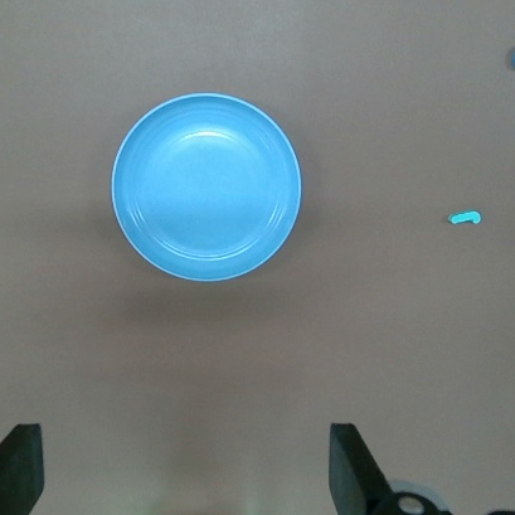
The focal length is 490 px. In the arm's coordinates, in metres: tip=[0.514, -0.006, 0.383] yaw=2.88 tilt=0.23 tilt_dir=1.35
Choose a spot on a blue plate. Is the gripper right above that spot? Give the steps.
Blue plate: at (207, 174)
Where the gripper would land: (203, 197)
Error right in the picture ≈ 0.005 m
Error up in the picture ≈ 0.025 m
Picture right, in the arm's axes = (cos(yaw), sin(yaw)) = (cos(2.88), sin(2.88)) = (-0.966, 0.259)
Picture up, in the arm's axes = (-sin(yaw), cos(yaw)) = (-0.259, -0.966)
Move = error right × picture right + error up × picture up = 0.005 × (-0.966, 0.259) + 0.025 × (-0.259, -0.966) = (-0.011, -0.023) m
Goal = tip + move = (0.514, -0.006) + (-0.011, -0.023) = (0.503, -0.029) m
Distance to move = √((-0.011)² + (-0.023)²) = 0.025 m
Lined up (within 0.02 m)? 0.025 ≥ 0.02, so no
